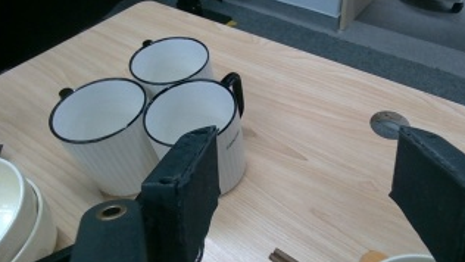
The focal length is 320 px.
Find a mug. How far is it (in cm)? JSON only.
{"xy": [96, 118], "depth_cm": 33.7}
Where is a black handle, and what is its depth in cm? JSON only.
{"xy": [231, 80], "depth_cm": 34.3}
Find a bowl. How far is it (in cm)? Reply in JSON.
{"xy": [2, 200], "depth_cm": 28.5}
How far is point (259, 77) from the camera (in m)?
0.48
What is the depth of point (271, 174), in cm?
35.8
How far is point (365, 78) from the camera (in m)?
0.47
